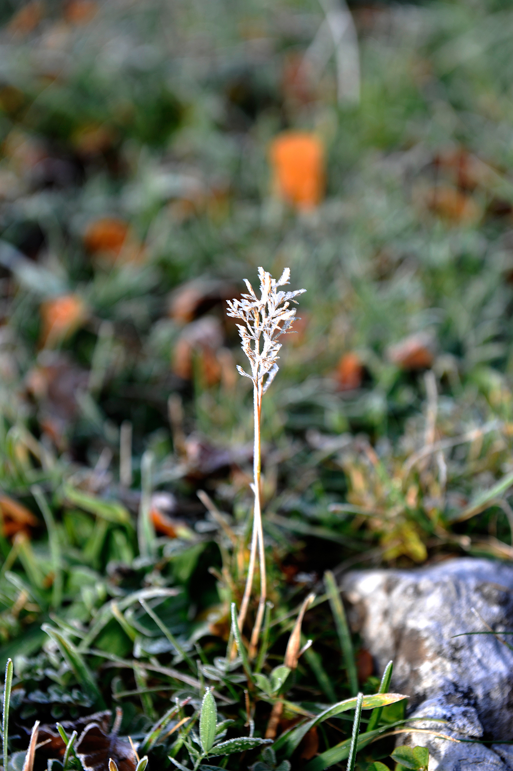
Along the viewing direction, how far away is the orange fallen leaf at (298, 168), in centimetres?
Answer:
approx. 43.3 centimetres
So how far away from us is the green grass blade at (329, 713) in this picture, in centimetres?
Answer:
approx. 20.8 centimetres
